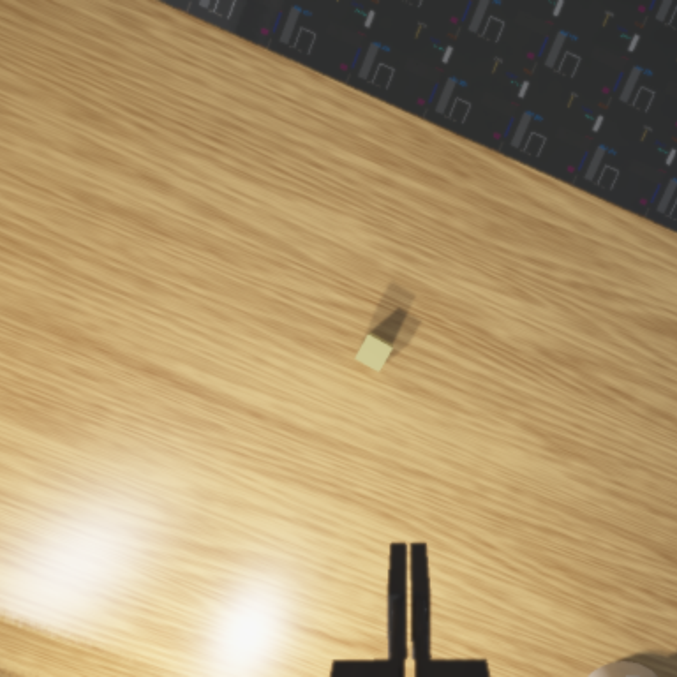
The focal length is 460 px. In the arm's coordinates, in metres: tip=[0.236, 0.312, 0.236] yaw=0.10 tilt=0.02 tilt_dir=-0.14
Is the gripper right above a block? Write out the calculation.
Block: at (374, 351)
Where the gripper would land: (399, 386)
Error right in the picture ≈ -0.021 m
Error up in the picture ≈ 0.035 m
Picture right, in the arm's axes = (cos(yaw), sin(yaw)) = (cos(0.10), sin(0.10)) = (0.995, 0.100)
Picture up, in the arm's axes = (-sin(yaw), cos(yaw)) = (-0.100, 0.995)
Move = error right × picture right + error up × picture up = -0.021 × (0.995, 0.100) + 0.035 × (-0.100, 0.995) = (-0.024, 0.033) m
Goal = tip + move = (0.236, 0.312) + (-0.024, 0.033) = (0.212, 0.345) m
Distance to move = √((-0.024)² + 0.033²) = 0.041 m
Lined up (within 0.02 m)? 0.041 ≥ 0.02, so no
